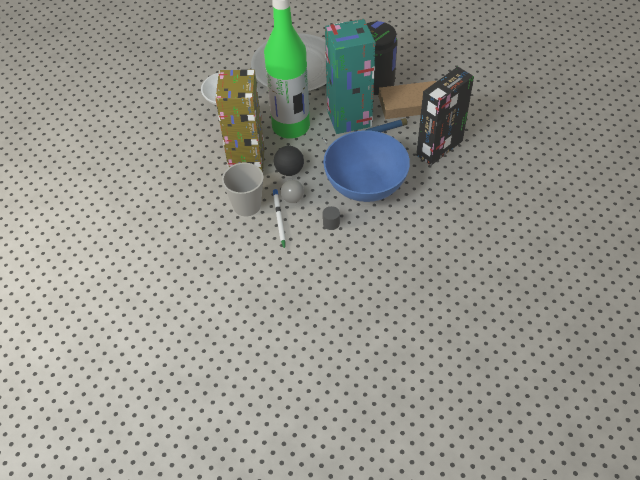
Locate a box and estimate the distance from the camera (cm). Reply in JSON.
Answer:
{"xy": [444, 115], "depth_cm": 135.3}

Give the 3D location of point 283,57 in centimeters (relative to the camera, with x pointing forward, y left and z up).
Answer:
(133.9, 6.4, 32.2)

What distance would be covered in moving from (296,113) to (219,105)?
198 millimetres

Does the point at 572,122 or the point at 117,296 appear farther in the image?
the point at 572,122

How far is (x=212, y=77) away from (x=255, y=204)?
1.189 ft

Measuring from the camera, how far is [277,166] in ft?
4.605

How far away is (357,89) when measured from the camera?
55.78 inches

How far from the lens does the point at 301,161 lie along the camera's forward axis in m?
1.404

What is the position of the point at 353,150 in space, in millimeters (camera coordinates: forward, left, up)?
(1432, -63, 169)

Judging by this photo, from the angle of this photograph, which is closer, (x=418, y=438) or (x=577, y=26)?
(x=418, y=438)

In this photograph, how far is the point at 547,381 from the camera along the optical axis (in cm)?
116.7

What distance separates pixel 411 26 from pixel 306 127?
397mm

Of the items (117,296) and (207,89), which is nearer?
(117,296)

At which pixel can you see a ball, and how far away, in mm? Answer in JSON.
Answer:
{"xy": [292, 191], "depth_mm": 1362}

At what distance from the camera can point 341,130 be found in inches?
58.71

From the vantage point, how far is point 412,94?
1522 millimetres

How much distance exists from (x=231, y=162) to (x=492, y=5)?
754 millimetres

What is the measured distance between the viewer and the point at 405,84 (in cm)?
154.0

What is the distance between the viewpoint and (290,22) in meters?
1.310
